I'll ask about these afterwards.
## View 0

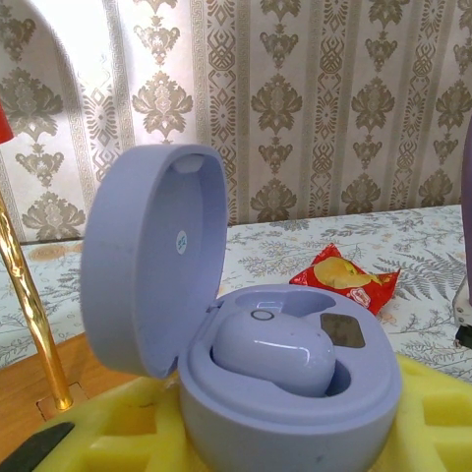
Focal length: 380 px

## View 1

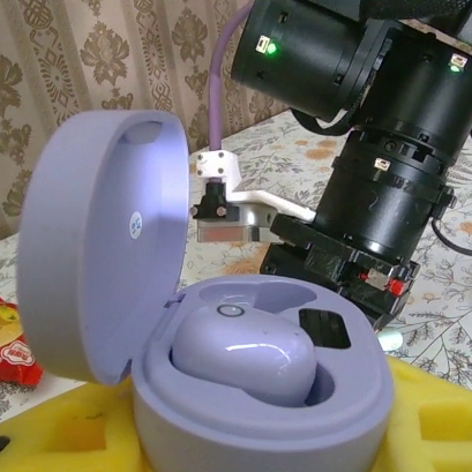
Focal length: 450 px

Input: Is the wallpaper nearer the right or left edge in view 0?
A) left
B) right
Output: B
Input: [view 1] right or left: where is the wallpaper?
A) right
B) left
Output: B
